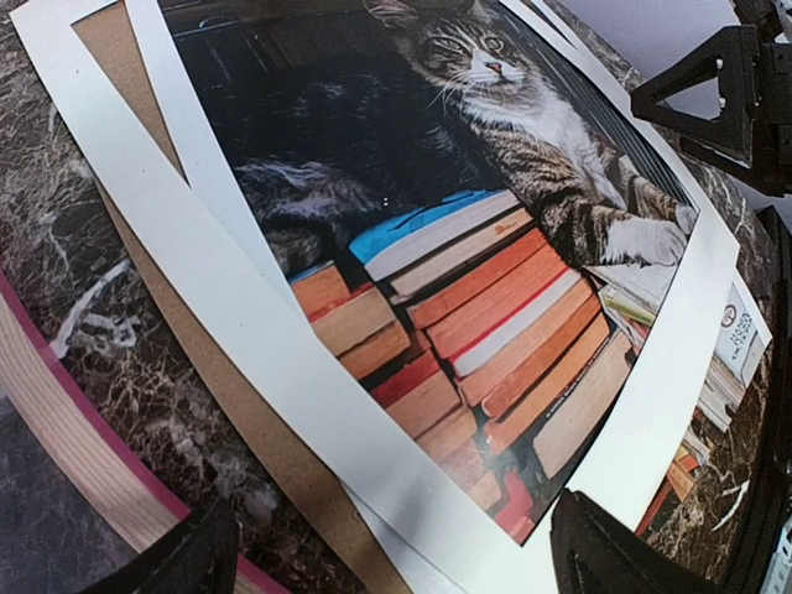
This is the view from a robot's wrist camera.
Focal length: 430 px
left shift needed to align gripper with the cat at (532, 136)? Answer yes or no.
No.
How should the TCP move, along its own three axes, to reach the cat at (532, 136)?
Right: 2.9 inches, then up: 3.2 inches, then forward: 6.2 inches.
